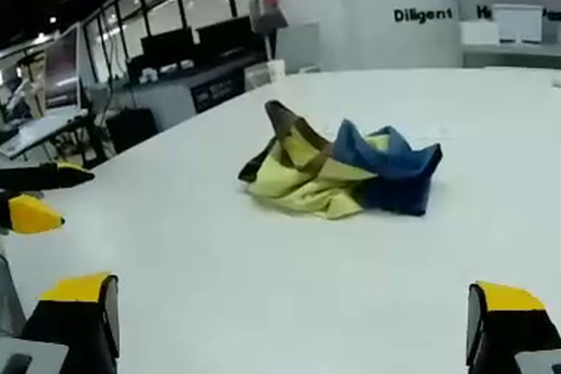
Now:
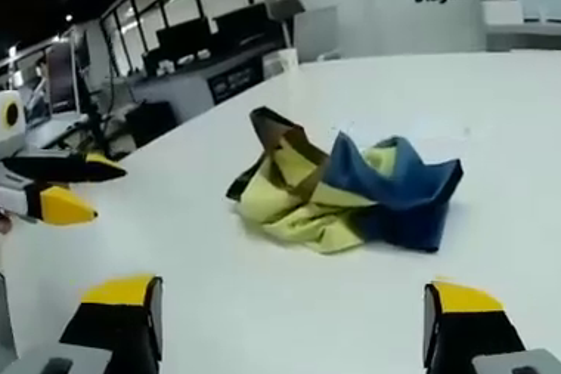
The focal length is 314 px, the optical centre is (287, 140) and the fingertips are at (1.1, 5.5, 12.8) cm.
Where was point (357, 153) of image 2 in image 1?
[358, 135]
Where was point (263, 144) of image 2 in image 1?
[275, 130]
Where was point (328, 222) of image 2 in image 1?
[333, 193]
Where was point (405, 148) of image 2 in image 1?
[396, 136]
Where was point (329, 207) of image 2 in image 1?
[335, 181]
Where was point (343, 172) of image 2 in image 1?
[348, 149]
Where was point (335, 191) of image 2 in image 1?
[342, 165]
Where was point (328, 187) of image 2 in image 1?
[336, 162]
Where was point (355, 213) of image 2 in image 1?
[356, 186]
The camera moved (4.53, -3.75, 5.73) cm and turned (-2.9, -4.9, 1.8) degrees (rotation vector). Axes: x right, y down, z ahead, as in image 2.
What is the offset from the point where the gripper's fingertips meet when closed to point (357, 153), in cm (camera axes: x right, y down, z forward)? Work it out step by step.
In image 1: (358, 135)
Lens distortion: small
Without the rotation = (358, 135) rotated by (2.9, 4.9, -1.8) degrees = (387, 116)
Disparity in y = 116 - 153 = -37 px
Pixels from centre = 116 - 140 = -24 px
Depth = (focal length * move down - pixels from centre * move ahead) / disparity = (314 * (-3.75) - (-24) * 5.73) / (-37) = (-1177.5 - (-137.52)) / (-37) = -1039.98 / (-37) = 28.1 cm
Right of the camera = (x - centre x) * depth / focal length = (357 - 287) * 28.1 / 314 = 6.3 cm
Down from the camera = (y - centre y) * depth / focal length = (153 - 140) * 28.1 / 314 = 1.2 cm
From the fingertips = (right, down, depth) - fingertips = (6.3, 1.2, 28.1) - (1.1, 5.5, 12.8) = (5.2, -4.3, 15.3) cm
Between the fingers? no
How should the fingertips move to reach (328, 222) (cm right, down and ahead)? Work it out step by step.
In image 1: (333, 193)
Lens distortion: small
Without the rotation = (333, 193) rotated by (2.9, 4.9, -1.8) degrees = (362, 176)
Disparity in y = 176 - 222 = -46 px
Pixels from centre = 176 - 140 = 36 px
Depth = (focal length * move down - pixels from centre * move ahead) / disparity = (314 * (-3.75) - 36 * 5.73) / (-46) = (-1177.5 - 206.28) / (-46) = -1383.78 / (-46) = 30.1 cm
Right of the camera: about 4.1 cm
Down from the camera: about 8.1 cm
From the fingertips = (right, down, depth) - fingertips = (4.1, 8.1, 30.1) - (1.1, 5.5, 12.8) = (3.0, 2.6, 17.3) cm
Between the fingers? no
